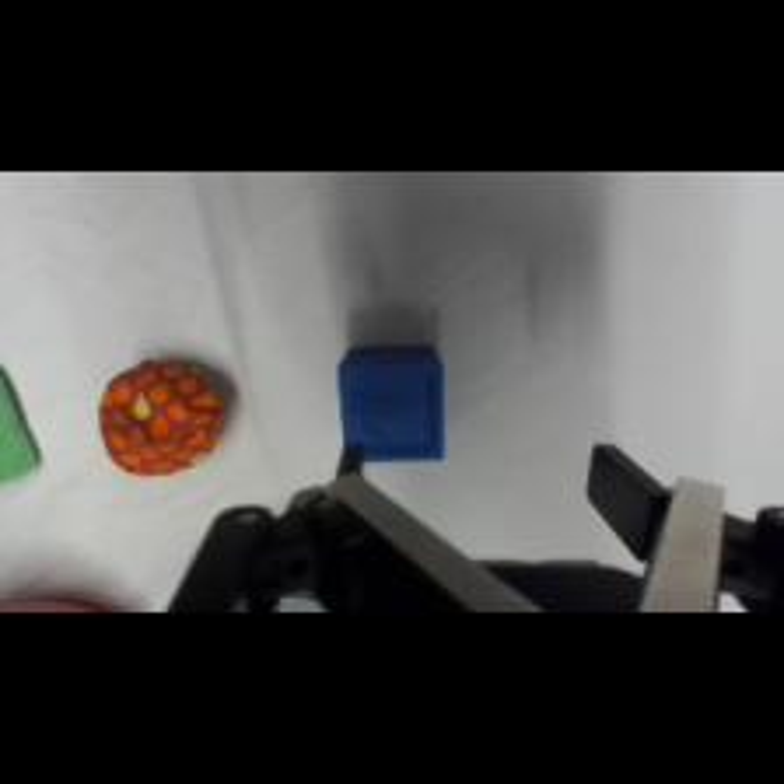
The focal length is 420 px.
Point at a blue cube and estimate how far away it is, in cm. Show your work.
Pixel: (390, 397)
Edges: (341, 404), (442, 404)
Span in the image = 442 − 341 = 101 px
Physical span ≈ 5.2 cm
Depth = focal length × physical span ÷ span in the image = 420 × 5.2 ÷ 101 = 21.6 cm
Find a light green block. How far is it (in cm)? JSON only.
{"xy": [19, 446], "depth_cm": 27.4}
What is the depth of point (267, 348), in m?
0.263
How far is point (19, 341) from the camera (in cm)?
26.5
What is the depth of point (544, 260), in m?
0.248
